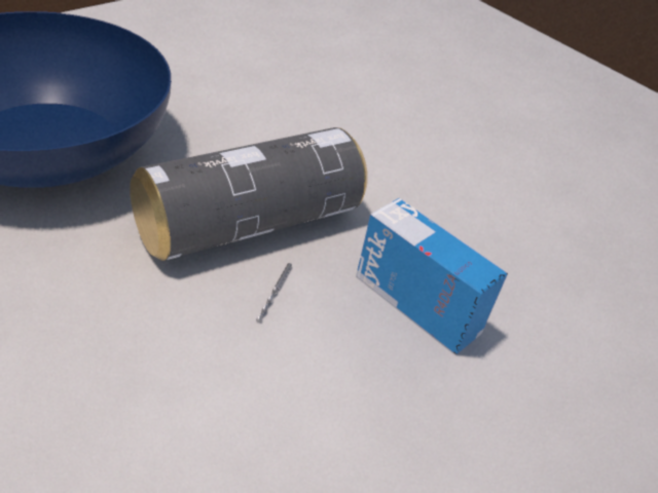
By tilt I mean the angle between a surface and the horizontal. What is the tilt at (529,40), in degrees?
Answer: 0°
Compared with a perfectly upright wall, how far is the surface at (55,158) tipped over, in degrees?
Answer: 7°
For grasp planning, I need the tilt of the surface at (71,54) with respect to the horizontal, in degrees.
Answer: 58°
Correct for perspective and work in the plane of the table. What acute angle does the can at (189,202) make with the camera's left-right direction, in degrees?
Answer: 31°
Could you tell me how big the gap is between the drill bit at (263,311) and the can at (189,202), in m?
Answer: 0.022 m
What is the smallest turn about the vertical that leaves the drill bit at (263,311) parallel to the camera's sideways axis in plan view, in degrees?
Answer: 72°
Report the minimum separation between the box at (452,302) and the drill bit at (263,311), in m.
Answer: 0.038 m
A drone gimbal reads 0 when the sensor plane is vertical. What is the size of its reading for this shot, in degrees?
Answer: 42°
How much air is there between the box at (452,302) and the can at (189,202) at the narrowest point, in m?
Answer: 0.032 m
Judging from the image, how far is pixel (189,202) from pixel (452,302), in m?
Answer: 0.148 m
